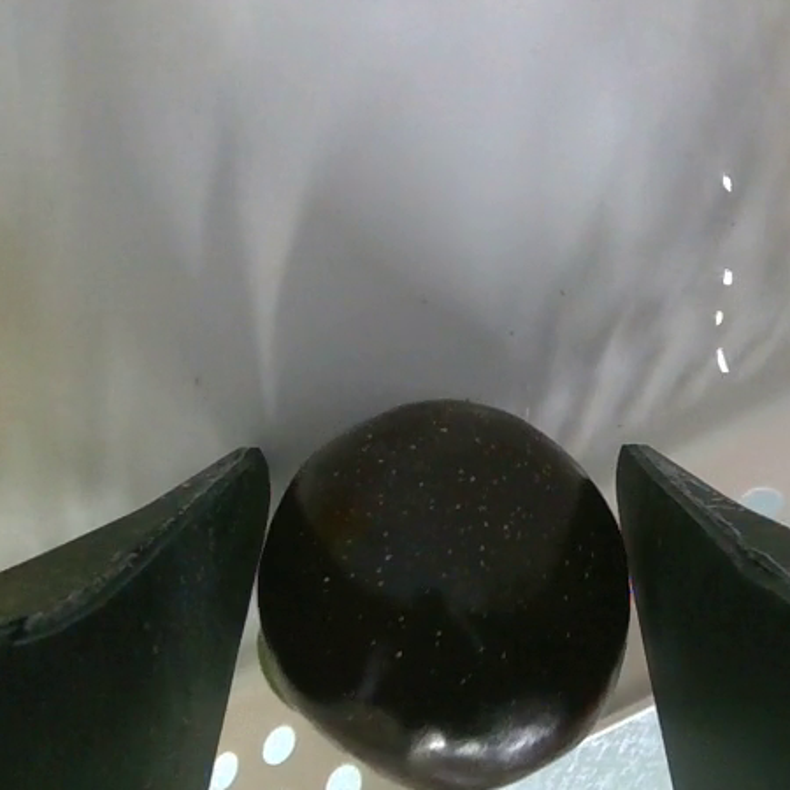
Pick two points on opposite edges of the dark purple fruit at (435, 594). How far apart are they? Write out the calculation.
Real size ≈ 6.4 cm
Endpoints: (257, 594), (631, 594)
Apparent size = 631 - 257 = 374 px
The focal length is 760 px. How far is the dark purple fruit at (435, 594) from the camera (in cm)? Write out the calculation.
Distance from the camera = focal length · real size / apparent size = 760 · 6.4 / 374 = 13.0 cm
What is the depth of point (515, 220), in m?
0.137
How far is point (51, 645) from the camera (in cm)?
6.7
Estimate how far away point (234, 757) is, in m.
0.162
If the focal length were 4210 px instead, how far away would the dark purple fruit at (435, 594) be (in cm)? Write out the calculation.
Distance from the camera = focal length · real size / apparent size = 4210 · 6.4 / 374 = 72.0 cm
